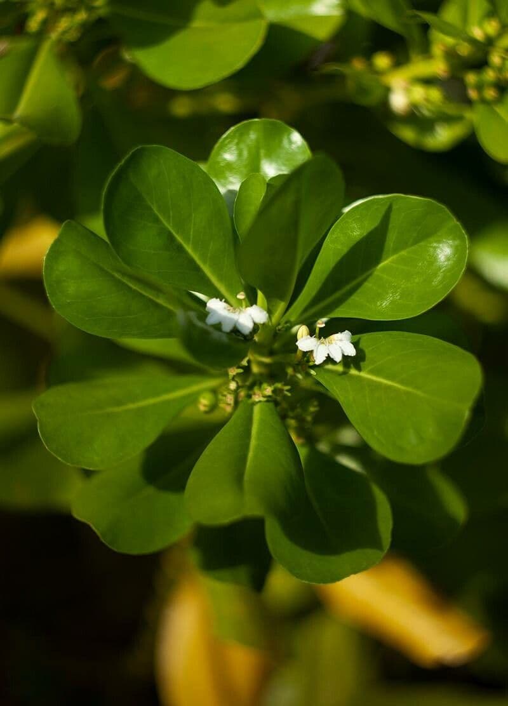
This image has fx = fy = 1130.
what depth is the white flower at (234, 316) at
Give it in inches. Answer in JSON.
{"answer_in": 22.5}
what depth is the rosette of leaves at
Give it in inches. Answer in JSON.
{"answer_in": 24.2}
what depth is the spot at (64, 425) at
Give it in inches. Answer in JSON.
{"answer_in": 23.1}
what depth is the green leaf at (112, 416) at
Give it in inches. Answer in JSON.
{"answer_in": 23.9}
